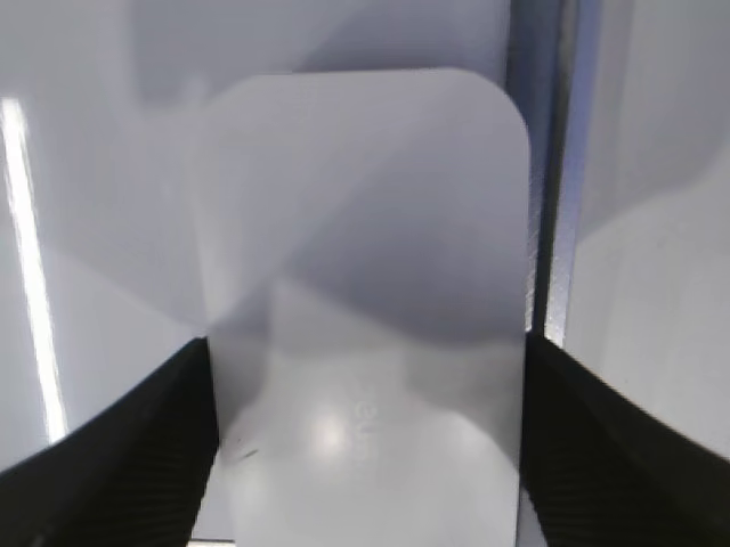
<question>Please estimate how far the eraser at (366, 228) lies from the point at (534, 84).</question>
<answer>56 mm</answer>
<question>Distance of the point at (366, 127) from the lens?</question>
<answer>101 mm</answer>
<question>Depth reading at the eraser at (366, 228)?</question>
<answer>103 mm</answer>
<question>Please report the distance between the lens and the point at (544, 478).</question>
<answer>101 mm</answer>
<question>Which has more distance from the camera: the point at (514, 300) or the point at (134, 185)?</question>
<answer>the point at (134, 185)</answer>
